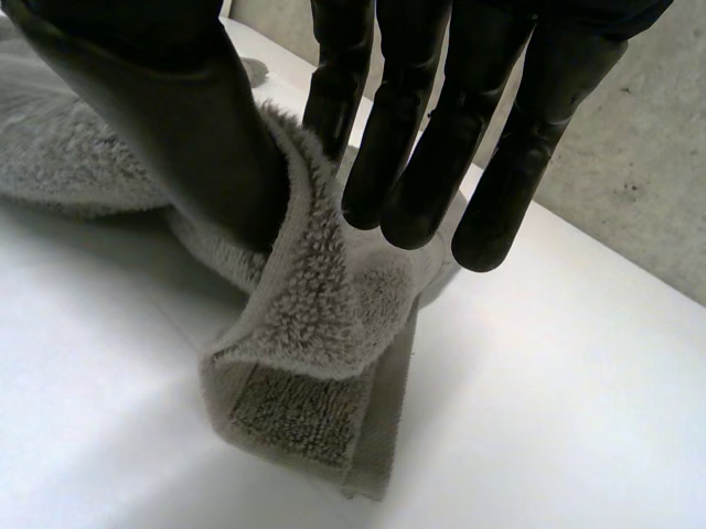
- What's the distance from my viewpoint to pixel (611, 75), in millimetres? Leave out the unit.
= 515
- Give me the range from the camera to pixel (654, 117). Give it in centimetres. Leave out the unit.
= 50.0
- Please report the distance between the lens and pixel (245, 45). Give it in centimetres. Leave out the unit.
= 73.5
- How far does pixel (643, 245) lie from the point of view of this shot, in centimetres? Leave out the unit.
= 53.8
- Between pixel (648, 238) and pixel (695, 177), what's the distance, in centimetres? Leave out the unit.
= 8.3
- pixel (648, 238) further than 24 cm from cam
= Yes.
